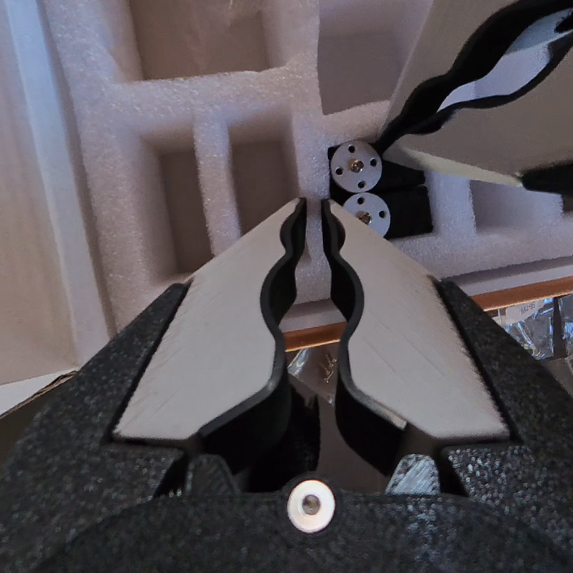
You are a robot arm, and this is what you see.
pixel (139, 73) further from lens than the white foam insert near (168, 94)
yes
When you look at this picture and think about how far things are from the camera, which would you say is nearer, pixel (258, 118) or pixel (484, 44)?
pixel (484, 44)
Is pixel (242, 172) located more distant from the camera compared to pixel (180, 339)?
yes
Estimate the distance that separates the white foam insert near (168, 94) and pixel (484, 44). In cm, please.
10.2cm
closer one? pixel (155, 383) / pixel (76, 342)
pixel (155, 383)
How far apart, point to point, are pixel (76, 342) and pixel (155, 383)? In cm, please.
7.0cm
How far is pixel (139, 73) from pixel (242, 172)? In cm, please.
6.3cm
